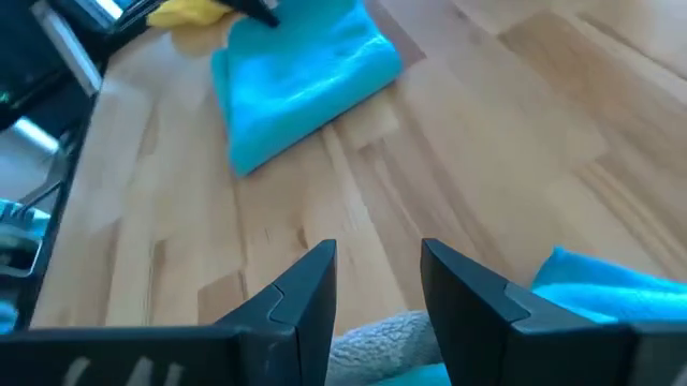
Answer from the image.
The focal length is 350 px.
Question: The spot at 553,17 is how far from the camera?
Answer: 9.0 inches

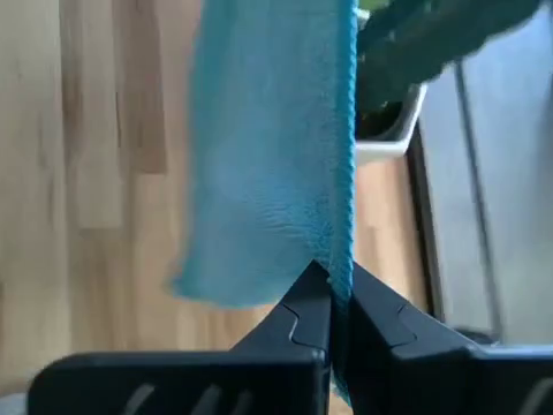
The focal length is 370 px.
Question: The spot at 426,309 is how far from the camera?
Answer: 19.4 inches

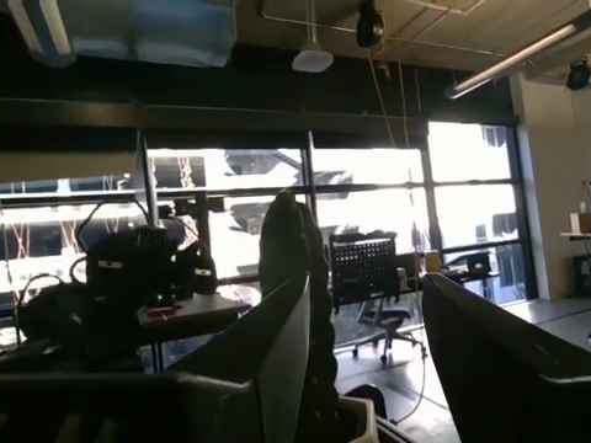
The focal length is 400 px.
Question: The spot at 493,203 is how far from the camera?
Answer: 192.5 inches

